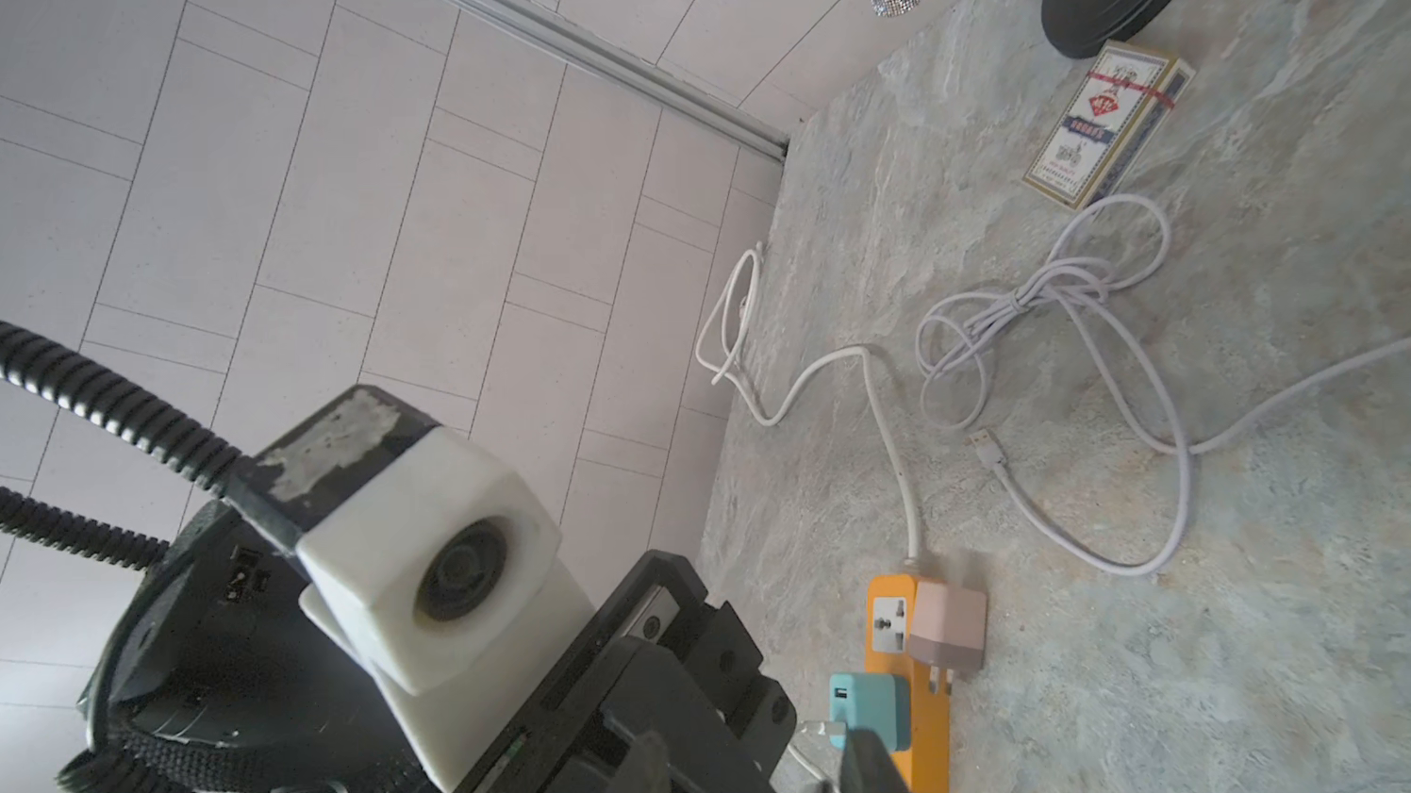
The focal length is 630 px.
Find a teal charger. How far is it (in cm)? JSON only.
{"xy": [871, 702], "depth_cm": 38.5}
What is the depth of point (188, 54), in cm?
66.8
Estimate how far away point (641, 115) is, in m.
0.858
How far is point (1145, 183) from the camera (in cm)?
37.5
